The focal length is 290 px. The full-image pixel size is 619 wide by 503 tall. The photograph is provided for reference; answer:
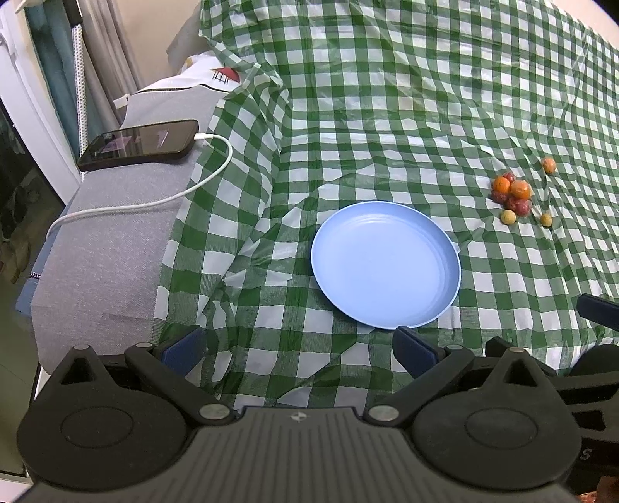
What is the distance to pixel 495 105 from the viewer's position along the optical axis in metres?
0.52

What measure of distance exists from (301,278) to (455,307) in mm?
206

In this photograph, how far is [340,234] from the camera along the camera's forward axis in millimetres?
394

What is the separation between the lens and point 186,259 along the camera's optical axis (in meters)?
0.26

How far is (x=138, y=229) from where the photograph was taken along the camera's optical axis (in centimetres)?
24.4

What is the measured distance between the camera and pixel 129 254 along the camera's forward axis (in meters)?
0.23

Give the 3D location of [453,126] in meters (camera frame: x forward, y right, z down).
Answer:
(0.539, 0.350, -0.299)

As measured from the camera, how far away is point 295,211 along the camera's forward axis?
427 mm

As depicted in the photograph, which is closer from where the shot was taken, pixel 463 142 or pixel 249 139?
pixel 249 139

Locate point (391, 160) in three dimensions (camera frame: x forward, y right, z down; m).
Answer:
(0.494, 0.168, -0.180)

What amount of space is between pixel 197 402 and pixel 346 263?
323mm

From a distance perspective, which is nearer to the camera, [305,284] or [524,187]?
[305,284]

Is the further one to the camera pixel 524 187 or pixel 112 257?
pixel 524 187

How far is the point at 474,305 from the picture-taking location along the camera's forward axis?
32.7cm

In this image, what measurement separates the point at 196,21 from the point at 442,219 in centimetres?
69.8

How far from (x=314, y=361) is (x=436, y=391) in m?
0.24

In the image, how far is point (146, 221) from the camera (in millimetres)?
251

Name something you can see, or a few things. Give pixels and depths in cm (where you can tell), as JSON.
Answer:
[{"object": "green-and-white checked cloth", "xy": [387, 97], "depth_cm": 55.1}, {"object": "white charging cable", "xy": [155, 203]}, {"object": "grey cushion", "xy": [108, 252], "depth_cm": 22.1}, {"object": "empty light-blue plate", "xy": [410, 286], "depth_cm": 35.0}, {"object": "black phone", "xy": [141, 144], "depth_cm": 29.1}]
